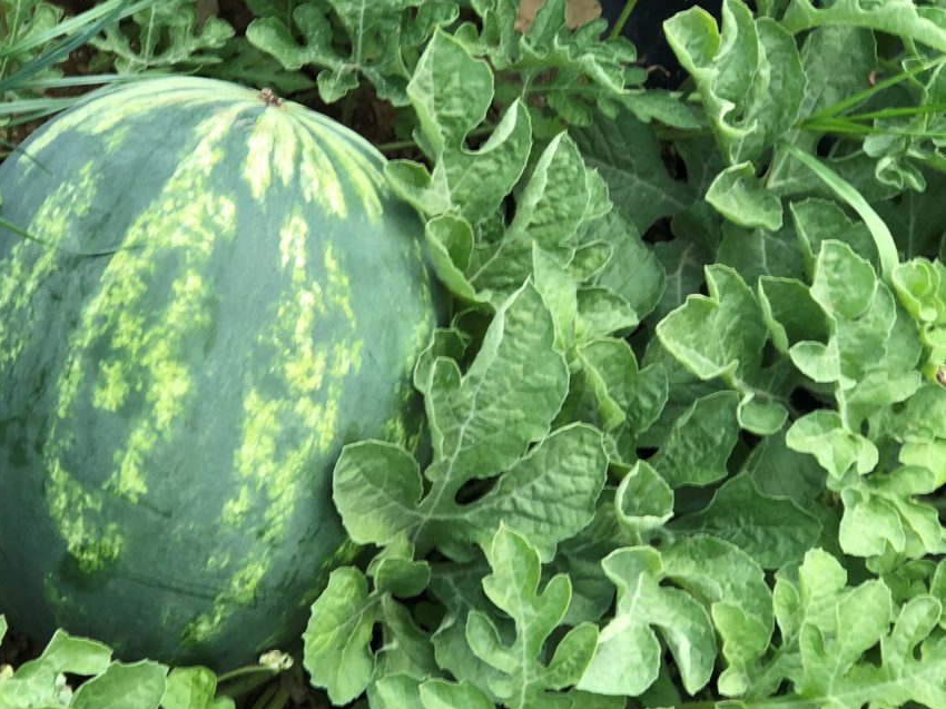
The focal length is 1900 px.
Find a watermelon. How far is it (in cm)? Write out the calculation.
Pixel: (177, 365)
Opposite edges: (90, 633), (263, 91)
Apparent size = √((263 - 90)² + (633 - 91)²) = 569 px
True size ≈ 26.0 cm
Depth = focal length · true size / apparent size = 1900 · 26.0 / 569 = 86.8 cm
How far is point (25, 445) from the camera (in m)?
0.867
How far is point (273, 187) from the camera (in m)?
0.855
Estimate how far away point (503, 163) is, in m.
0.923
